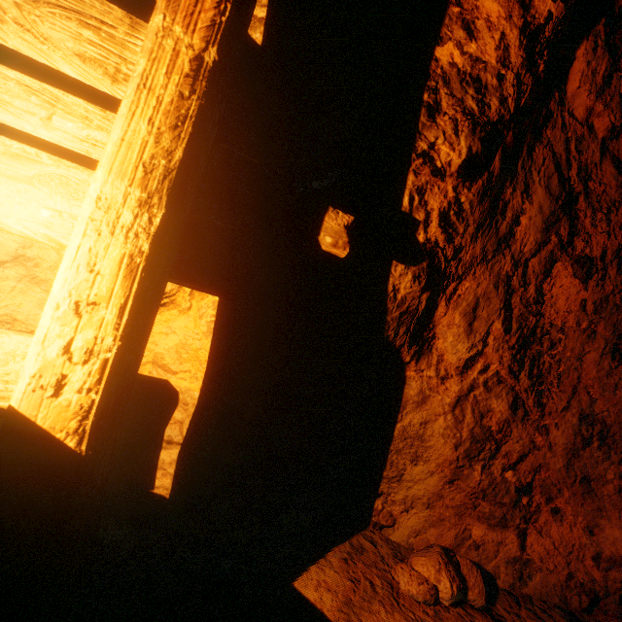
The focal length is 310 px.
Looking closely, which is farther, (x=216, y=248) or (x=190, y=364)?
(x=190, y=364)

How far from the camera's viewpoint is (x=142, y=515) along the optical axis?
5.38 feet

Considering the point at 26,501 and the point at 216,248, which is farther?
the point at 216,248

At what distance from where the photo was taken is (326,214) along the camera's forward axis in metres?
1.20

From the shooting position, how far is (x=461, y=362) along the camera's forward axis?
212 centimetres

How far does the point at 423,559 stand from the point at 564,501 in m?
1.19

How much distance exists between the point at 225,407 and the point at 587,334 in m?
2.52

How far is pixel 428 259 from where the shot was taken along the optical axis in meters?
1.68

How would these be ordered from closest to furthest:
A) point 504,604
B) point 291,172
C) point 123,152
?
point 123,152
point 291,172
point 504,604

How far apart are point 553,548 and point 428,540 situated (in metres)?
0.88

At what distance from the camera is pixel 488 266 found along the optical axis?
1949mm

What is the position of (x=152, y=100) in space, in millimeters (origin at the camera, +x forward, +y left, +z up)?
(732, 374, 495)

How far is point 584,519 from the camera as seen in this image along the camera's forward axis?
219 centimetres

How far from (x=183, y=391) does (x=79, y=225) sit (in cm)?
115

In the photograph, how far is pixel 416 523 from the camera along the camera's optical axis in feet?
7.08

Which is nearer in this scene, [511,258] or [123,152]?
[123,152]

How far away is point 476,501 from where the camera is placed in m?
2.14

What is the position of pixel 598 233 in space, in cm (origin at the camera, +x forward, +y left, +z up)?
(209, -193, 52)

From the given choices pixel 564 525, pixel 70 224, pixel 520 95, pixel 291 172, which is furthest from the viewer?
pixel 564 525

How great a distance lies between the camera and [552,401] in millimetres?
2254

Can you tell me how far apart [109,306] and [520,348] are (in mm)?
2427

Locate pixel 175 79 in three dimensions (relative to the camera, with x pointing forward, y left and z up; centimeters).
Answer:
(75, 33, 56)
